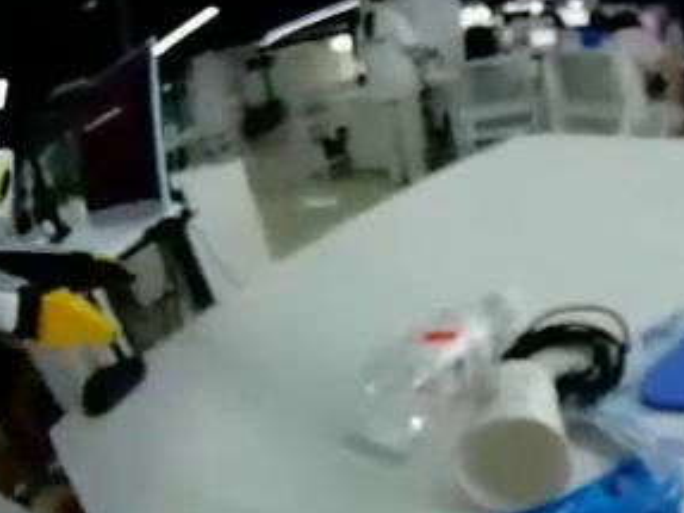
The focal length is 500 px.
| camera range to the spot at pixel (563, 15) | 320 cm |
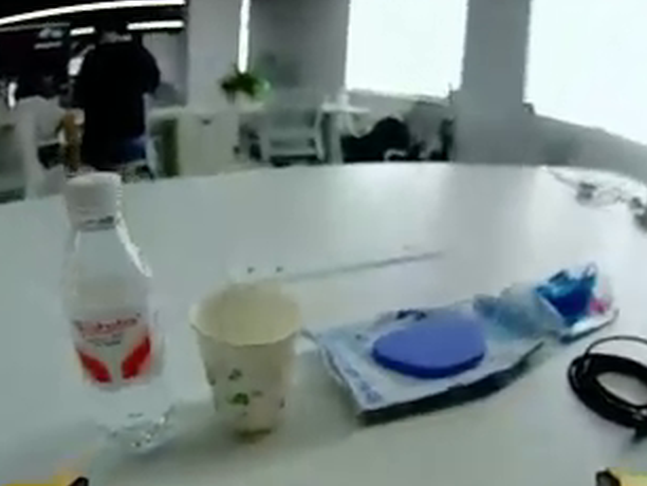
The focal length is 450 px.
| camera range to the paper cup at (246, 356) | 25 cm |
